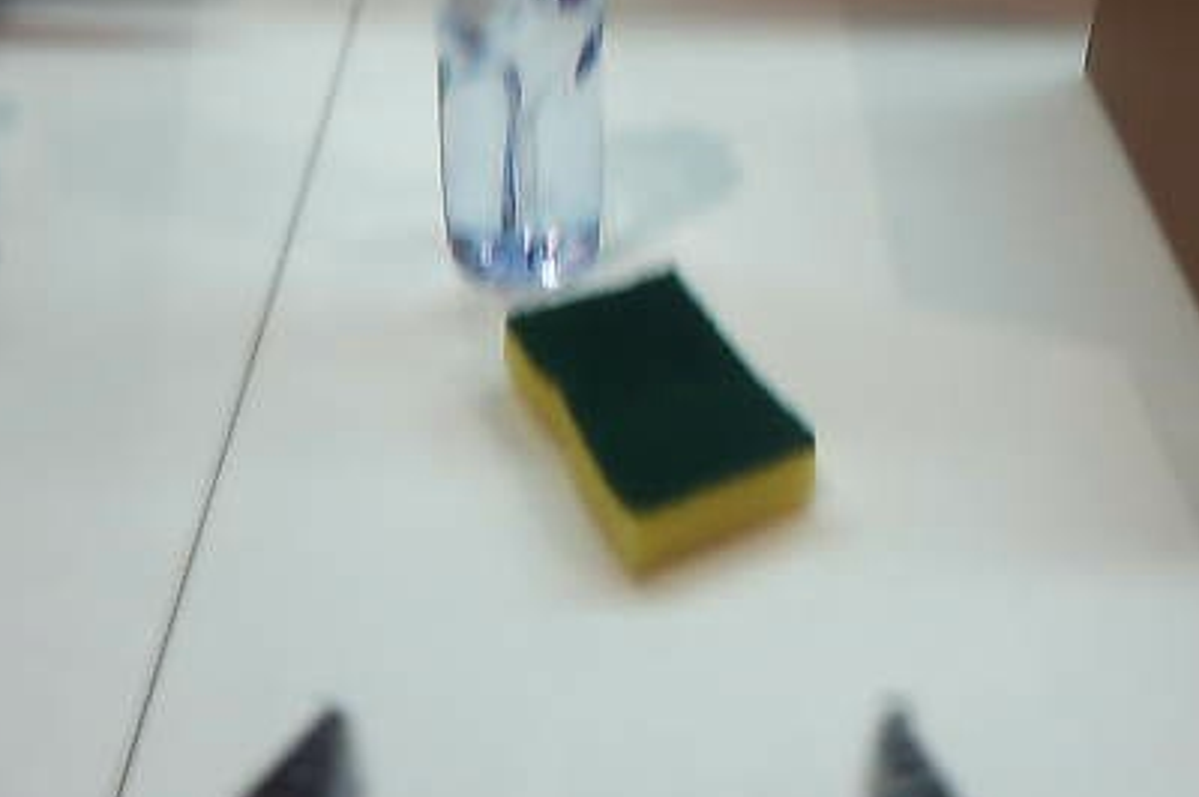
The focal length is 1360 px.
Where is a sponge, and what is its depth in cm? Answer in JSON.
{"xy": [690, 453], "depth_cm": 43.6}
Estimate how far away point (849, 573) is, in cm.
43.7
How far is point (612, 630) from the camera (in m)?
0.413
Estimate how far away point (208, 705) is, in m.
0.384
